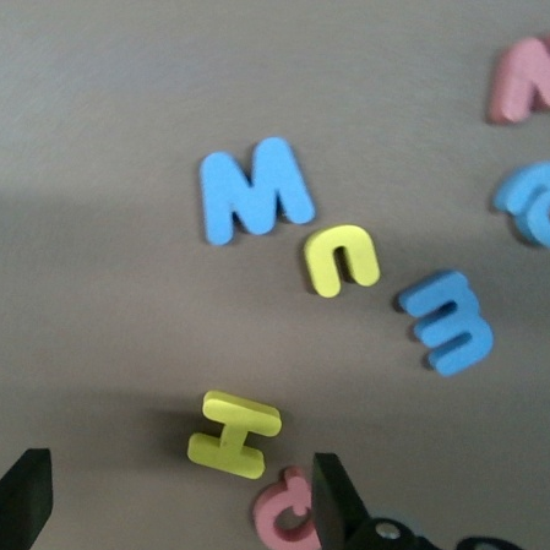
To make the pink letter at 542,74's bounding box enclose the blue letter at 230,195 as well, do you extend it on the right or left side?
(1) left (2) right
1
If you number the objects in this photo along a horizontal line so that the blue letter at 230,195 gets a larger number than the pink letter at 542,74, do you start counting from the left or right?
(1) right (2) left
1
